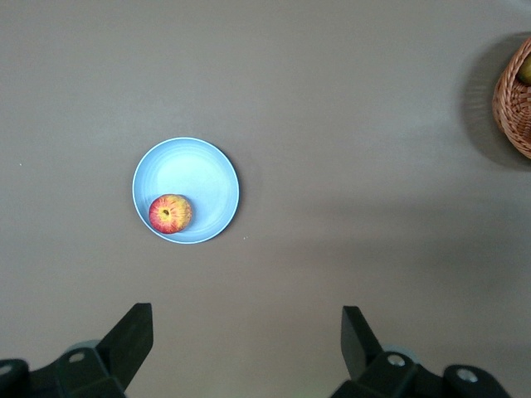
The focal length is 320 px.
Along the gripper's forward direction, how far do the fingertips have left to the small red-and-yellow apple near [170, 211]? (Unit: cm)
Roughly 40.5 cm.
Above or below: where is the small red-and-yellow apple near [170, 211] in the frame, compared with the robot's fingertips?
In the frame, the small red-and-yellow apple near [170, 211] is above the robot's fingertips.
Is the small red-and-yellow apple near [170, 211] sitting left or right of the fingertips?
Confirmed: left.
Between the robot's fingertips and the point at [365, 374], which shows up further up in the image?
The robot's fingertips are further up in the image.
